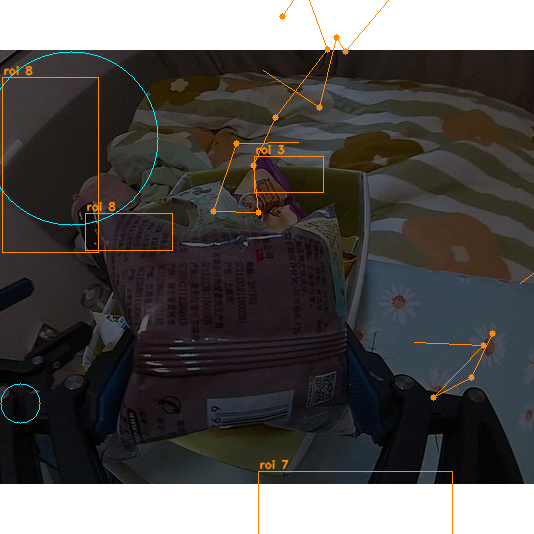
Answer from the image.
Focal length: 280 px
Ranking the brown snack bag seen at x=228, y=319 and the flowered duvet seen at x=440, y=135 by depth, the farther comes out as the flowered duvet.
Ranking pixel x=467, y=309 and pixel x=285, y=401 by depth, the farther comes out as pixel x=467, y=309.
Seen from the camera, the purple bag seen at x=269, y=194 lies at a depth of 11.4 inches.
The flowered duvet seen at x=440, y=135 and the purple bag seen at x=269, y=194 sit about 29.5 inches from each other.
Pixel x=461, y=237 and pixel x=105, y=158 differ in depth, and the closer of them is pixel x=461, y=237.
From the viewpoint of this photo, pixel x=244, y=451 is 7.2 inches away.
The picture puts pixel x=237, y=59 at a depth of 44.6 inches.
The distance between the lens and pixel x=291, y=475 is 9.9 inches.
